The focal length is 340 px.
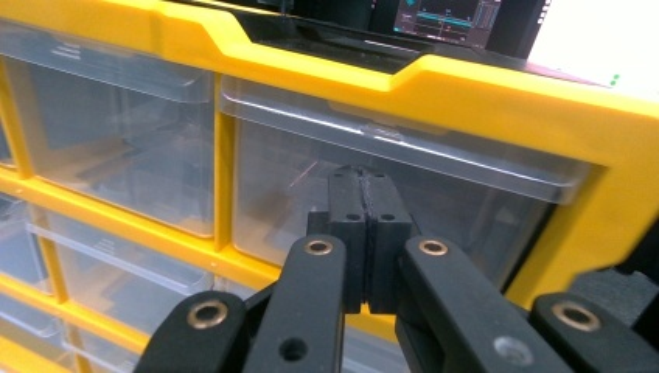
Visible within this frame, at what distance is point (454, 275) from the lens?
6.6 centimetres

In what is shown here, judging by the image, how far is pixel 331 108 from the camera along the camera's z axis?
106 mm

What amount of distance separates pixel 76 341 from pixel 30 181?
11.8 centimetres

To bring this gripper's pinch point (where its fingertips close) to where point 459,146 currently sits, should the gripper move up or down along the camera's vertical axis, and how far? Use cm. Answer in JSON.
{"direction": "up", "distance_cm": 2.0}

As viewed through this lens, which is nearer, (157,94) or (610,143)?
(610,143)

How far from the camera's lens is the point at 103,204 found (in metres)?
0.175

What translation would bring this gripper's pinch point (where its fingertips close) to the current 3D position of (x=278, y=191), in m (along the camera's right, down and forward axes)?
(-0.029, -0.006, 0.025)

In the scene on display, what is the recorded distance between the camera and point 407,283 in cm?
7.4

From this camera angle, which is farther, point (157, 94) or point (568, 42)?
point (568, 42)

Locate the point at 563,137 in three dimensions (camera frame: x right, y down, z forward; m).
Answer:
(0.059, -0.013, 0.084)

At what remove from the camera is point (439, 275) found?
0.216ft

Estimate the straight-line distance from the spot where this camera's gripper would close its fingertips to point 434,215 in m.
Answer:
0.025

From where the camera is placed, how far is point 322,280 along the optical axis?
0.064 metres

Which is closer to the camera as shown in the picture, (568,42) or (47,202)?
(47,202)

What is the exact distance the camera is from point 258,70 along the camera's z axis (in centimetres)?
10.3

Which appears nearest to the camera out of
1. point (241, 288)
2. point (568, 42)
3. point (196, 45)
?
point (196, 45)

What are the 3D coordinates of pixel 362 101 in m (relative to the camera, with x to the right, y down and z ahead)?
(0.010, -0.024, 0.096)

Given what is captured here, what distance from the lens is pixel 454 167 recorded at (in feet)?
0.332

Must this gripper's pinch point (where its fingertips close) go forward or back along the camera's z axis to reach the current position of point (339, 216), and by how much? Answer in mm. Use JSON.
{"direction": "back", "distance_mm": 27}

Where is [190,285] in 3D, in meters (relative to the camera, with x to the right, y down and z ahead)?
(-0.069, 0.049, 0.170)

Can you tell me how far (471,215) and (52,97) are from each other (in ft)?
0.620

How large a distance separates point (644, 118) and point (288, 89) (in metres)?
0.090

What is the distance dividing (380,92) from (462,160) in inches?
1.27

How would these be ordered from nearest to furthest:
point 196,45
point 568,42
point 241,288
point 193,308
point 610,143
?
1. point 193,308
2. point 610,143
3. point 196,45
4. point 241,288
5. point 568,42

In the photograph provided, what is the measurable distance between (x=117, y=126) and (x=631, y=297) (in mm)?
2087

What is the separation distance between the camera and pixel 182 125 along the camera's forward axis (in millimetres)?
136

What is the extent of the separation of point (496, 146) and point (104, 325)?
0.252 metres
